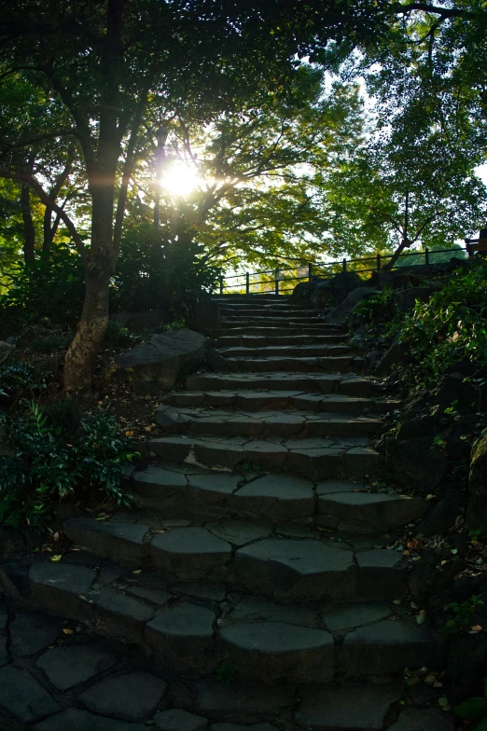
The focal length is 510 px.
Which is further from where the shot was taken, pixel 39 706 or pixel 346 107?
pixel 346 107

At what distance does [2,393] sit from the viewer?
17.2 ft

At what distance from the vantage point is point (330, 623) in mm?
3047

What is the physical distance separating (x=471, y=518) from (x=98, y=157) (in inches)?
212

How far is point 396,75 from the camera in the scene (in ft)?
37.4

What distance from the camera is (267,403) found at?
579cm

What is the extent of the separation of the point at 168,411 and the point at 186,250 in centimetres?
358

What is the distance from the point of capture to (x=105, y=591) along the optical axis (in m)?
3.39

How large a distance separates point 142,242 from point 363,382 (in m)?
4.35

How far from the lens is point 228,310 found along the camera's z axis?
1053cm

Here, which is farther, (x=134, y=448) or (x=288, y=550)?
(x=134, y=448)

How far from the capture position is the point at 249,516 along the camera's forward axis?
13.1ft

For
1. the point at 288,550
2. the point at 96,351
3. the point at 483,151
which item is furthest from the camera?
the point at 483,151

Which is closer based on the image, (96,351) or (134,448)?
(134,448)

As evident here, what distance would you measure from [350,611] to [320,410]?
8.63 feet

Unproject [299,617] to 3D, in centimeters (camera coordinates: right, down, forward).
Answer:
(34, 152, 311)

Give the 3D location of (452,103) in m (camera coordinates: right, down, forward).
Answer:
(4.75, -5.96, 11.73)

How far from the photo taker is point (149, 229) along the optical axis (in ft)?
27.5

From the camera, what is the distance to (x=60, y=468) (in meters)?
4.01

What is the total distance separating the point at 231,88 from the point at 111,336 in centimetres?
362

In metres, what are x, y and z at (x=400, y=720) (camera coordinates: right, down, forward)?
(0.78, 1.75, 2.54)

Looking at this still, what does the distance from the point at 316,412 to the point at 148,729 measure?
3488mm

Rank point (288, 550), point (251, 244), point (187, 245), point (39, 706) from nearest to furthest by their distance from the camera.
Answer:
point (39, 706) → point (288, 550) → point (187, 245) → point (251, 244)
